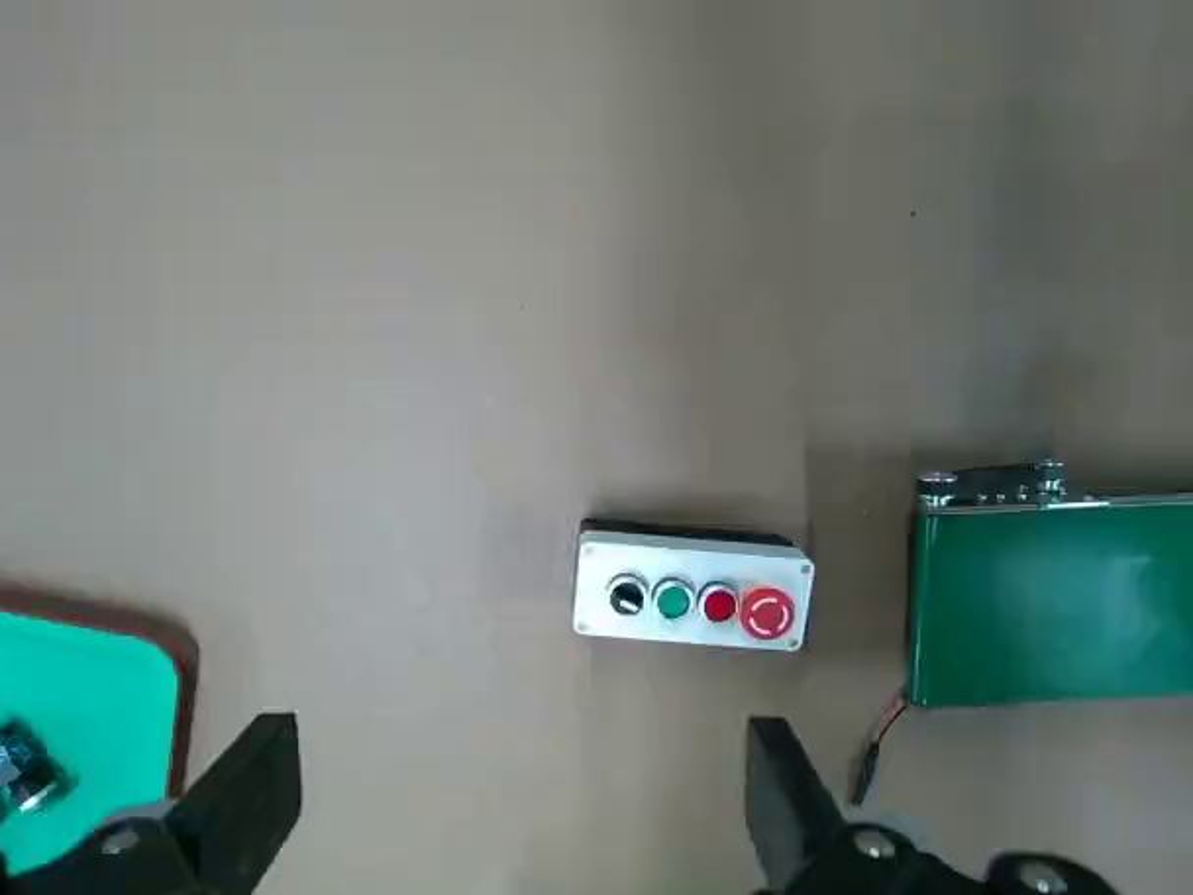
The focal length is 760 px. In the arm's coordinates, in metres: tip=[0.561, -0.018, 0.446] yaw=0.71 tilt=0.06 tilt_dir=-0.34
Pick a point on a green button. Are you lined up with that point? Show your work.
Green button: at (672, 599)
Going straight down, the gripper lands at: (550, 445)
Gap right in the picture ≈ 0.086 m
Gap up in the picture ≈ -0.102 m
Picture right, in the arm's axes = (cos(yaw), sin(yaw)) = (cos(0.71), sin(0.71)) = (0.758, 0.652)
Picture up, in the arm's axes = (-sin(yaw), cos(yaw)) = (-0.652, 0.758)
Move = gap right × picture right + gap up × picture up = 0.086 × (0.758, 0.652) + (-0.102) × (-0.652, 0.758) = (0.132, -0.021) m
Target = tip + move = (0.561, -0.018) + (0.132, -0.021) = (0.693, -0.039) m
Distance to move = √(0.132² + (-0.021)²) = 0.134 m
Lined up (within 0.02 m)? 0.134 ≥ 0.02, so no
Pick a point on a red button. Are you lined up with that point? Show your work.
Red button: at (768, 613)
Going straight down, the gripper lands at: (550, 445)
Gap right in the picture ≈ 0.153 m
Gap up in the picture ≈ -0.110 m
Picture right, in the arm's axes = (cos(yaw), sin(yaw)) = (cos(0.71), sin(0.71)) = (0.758, 0.652)
Picture up, in the arm's axes = (-sin(yaw), cos(yaw)) = (-0.652, 0.758)
Move = gap right × picture right + gap up × picture up = 0.153 × (0.758, 0.652) + (-0.110) × (-0.652, 0.758) = (0.188, 0.016) m
Target = tip + move = (0.561, -0.018) + (0.188, 0.016) = (0.749, -0.002) m
Distance to move = √(0.188² + 0.016²) = 0.189 m
Lined up (within 0.02 m)? 0.189 ≥ 0.02, so no
